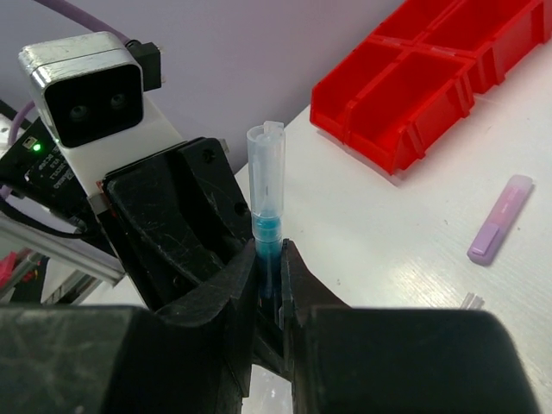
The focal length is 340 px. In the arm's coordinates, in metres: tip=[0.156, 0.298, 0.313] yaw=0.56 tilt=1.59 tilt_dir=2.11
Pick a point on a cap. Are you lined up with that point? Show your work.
Cap: at (266, 172)
Where the gripper would land if lowered straight down: (443, 390)
Gap right in the image ≈ 0.028 m (measured parallel to the ground, though from here the point appears left of the landing spot)
Gap up in the image ≈ -0.006 m (measured parallel to the ground, though from here the point appears above the landing spot)
Image right, in the arm's axes = (cos(yaw), sin(yaw)) = (cos(0.56), sin(0.56)) = (0.847, 0.531)
Image up, in the arm's axes = (-sin(yaw), cos(yaw)) = (-0.531, 0.847)
Move = gap right · image right + gap up · image up = 0.028 · (0.847, 0.531) + (-0.006) · (-0.531, 0.847) = (0.027, 0.010) m
Goal = tip + move = (0.156, 0.298) + (0.027, 0.010) = (0.183, 0.308) m
Distance to move = √(0.027² + 0.010²) = 0.029 m
Lined up (within 0.02 m)? 0.029 ≥ 0.02, so no
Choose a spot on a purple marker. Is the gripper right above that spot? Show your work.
Purple marker: at (500, 221)
Where the gripper would land if lowered straight down: (443, 390)
Gap right in the image ≈ 0.114 m
Gap up in the image ≈ 0.153 m
Image right, in the arm's axes = (cos(yaw), sin(yaw)) = (cos(0.56), sin(0.56)) = (0.847, 0.531)
Image up, in the arm's axes = (-sin(yaw), cos(yaw)) = (-0.531, 0.847)
Move = gap right · image right + gap up · image up = 0.114 · (0.847, 0.531) + 0.153 · (-0.531, 0.847) = (0.015, 0.190) m
Goal = tip + move = (0.156, 0.298) + (0.015, 0.190) = (0.171, 0.488) m
Distance to move = √(0.015² + 0.190²) = 0.191 m
Lined up (within 0.02 m)? 0.191 ≥ 0.02, so no
